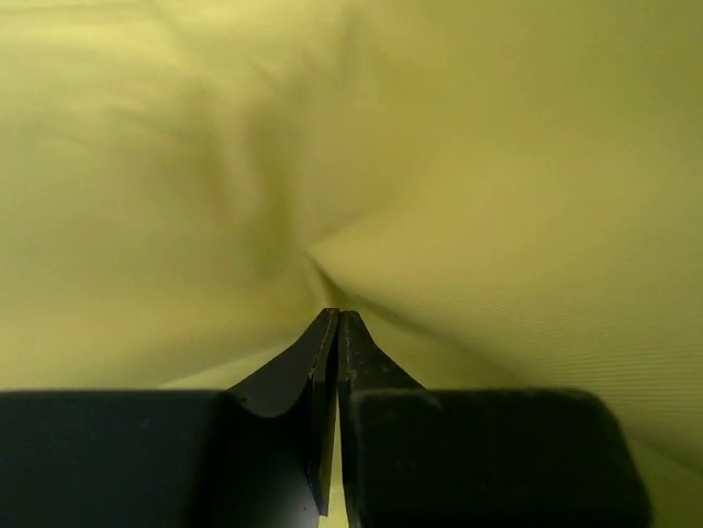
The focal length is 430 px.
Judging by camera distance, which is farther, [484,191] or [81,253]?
[484,191]

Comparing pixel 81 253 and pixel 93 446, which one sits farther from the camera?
pixel 81 253

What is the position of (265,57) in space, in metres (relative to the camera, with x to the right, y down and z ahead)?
(-0.035, -0.083, 0.166)

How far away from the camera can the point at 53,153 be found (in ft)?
0.469

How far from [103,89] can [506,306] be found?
0.157 metres

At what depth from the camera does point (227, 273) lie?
0.511 ft

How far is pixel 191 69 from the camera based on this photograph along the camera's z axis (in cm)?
15.8

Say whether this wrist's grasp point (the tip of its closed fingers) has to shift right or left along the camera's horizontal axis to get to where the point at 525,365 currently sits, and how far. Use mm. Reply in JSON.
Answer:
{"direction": "right", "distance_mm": 59}

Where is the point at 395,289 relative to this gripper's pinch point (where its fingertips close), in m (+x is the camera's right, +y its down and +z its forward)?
(0.021, -0.009, 0.004)

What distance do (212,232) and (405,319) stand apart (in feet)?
0.251

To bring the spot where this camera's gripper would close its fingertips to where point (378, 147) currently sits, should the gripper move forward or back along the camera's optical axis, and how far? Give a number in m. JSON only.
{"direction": "forward", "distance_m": 0.026}

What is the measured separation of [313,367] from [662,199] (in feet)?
0.440

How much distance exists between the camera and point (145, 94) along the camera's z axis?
0.504ft

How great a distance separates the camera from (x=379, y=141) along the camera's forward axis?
17.6 centimetres

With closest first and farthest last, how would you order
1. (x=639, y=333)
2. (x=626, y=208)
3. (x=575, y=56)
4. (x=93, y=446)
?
(x=93, y=446) → (x=639, y=333) → (x=626, y=208) → (x=575, y=56)

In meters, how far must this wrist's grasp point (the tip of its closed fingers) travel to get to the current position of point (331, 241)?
0.032

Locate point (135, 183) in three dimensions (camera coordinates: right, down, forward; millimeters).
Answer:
(-78, -31, 151)

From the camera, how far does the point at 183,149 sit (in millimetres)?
157

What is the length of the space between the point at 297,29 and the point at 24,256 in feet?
0.423

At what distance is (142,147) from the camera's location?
0.503ft

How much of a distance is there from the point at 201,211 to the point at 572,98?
15.4cm

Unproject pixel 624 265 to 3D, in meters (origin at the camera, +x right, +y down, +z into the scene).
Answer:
(0.088, -0.002, 0.139)

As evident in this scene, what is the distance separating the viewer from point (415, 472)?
0.098ft

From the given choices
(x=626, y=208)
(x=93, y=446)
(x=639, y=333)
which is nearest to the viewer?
(x=93, y=446)

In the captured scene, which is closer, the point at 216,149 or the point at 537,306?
the point at 537,306

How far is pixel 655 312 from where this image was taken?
5.10 inches

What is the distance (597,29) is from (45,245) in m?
0.228
